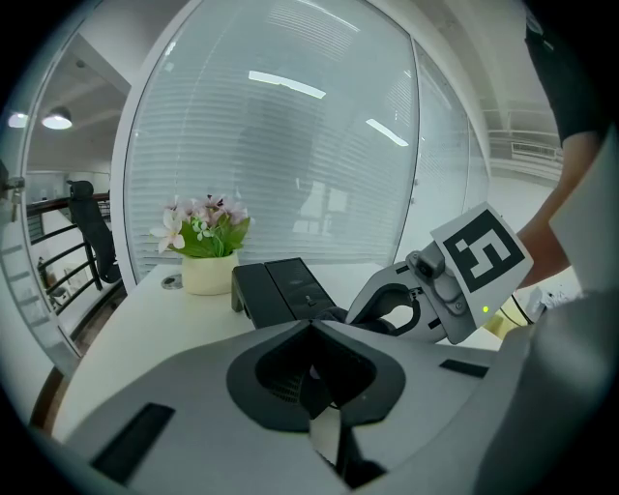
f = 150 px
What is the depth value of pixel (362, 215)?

Close to 540 millimeters.

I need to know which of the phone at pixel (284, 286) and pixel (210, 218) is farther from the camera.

Pixel (210, 218) is deeper.

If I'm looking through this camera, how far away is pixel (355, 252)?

Somewhere near 588 millimeters.

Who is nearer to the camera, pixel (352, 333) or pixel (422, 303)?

It looks like pixel (352, 333) is nearer.

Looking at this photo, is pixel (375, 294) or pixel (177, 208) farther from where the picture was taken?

I'd go with pixel (177, 208).

